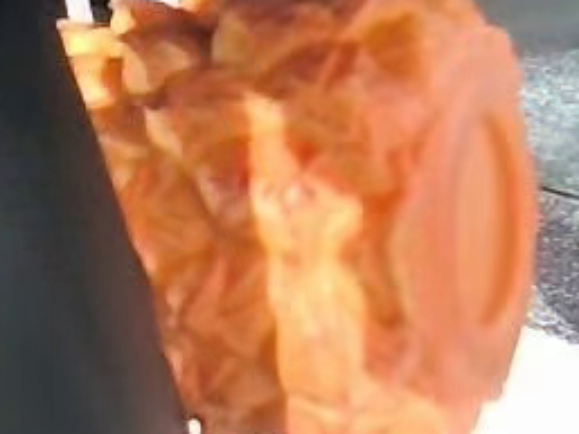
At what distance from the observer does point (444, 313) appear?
0.111 metres

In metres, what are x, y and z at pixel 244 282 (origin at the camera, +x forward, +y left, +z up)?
(0.101, 0.007, -0.009)

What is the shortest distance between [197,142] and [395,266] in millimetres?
33

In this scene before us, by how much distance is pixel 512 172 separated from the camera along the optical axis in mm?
130

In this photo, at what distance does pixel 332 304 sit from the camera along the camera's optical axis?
0.332 feet

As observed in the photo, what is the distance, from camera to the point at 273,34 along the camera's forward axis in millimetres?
108

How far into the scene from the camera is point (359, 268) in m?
0.101

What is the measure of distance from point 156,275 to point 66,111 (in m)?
0.036

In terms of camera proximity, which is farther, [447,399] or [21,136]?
[447,399]

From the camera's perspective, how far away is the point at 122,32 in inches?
4.48

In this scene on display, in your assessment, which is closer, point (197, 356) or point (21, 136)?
point (21, 136)

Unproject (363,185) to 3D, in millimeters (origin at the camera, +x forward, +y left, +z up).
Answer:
(103, -10, 5)

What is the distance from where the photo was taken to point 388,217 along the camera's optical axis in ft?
0.338

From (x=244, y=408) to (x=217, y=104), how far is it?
0.150 feet

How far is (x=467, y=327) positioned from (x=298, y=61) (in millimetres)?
49

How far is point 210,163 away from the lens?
10.2 centimetres

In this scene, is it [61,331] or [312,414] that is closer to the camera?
[61,331]

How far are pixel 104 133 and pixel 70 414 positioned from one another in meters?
0.042

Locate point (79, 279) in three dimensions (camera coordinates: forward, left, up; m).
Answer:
(0.074, 0.023, -0.007)

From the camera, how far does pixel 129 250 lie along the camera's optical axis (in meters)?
0.086
